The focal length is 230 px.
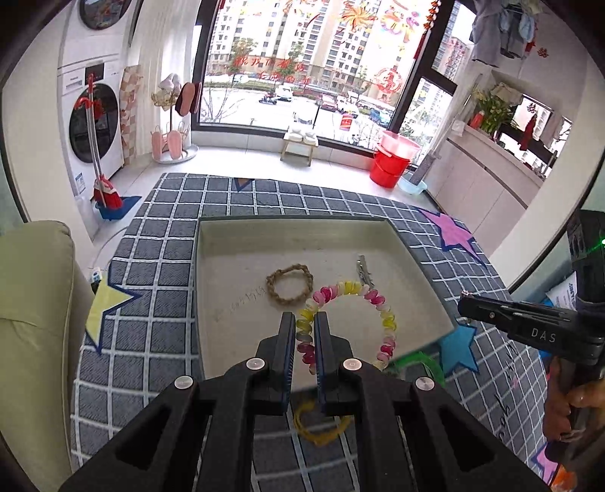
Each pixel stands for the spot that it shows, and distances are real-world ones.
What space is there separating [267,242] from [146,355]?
0.20m

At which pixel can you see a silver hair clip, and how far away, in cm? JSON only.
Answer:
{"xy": [363, 269], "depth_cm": 31.4}

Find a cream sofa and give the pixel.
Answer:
[33, 302]

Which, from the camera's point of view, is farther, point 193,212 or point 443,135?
point 443,135

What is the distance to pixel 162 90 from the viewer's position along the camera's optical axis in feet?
3.44

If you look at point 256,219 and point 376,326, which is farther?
point 256,219

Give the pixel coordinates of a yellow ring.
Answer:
[321,428]

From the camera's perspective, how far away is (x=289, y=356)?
0.271 ft

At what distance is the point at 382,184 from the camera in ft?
6.20

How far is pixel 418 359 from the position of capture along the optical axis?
23.4cm

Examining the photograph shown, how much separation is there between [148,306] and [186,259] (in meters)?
0.08

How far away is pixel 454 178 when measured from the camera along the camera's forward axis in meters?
1.65

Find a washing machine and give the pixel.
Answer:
(108,129)

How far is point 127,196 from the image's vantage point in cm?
101.5

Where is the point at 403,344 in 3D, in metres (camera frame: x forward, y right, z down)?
(0.249, 0.118, 0.103)

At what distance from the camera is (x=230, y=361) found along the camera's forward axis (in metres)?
0.19

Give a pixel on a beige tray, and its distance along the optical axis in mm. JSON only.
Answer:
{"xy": [242, 242], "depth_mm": 294}

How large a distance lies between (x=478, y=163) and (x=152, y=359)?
213.1cm

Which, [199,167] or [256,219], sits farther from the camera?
[199,167]

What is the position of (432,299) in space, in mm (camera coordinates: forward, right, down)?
(287, 178, 56)

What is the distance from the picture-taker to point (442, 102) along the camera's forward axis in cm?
156.1

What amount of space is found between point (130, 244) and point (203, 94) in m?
1.88

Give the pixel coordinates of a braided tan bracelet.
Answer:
(289,285)
